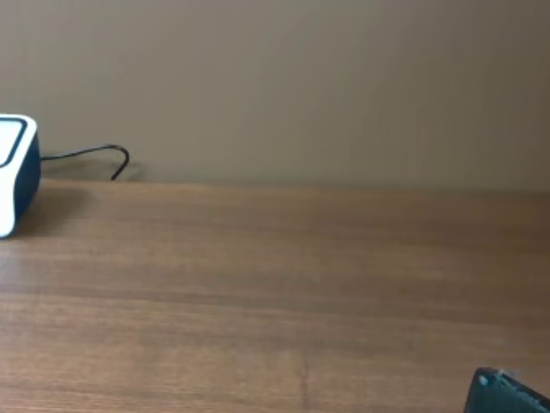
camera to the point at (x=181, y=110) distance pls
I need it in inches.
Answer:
23.8 inches
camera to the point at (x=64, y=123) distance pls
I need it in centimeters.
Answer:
59.6 centimeters
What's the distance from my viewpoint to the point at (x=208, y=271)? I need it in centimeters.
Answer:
46.3 centimeters
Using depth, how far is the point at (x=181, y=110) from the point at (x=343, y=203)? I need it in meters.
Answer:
0.213 meters
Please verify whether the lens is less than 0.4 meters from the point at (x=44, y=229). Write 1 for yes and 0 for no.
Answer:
0
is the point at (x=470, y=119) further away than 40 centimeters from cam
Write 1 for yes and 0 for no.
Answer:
1
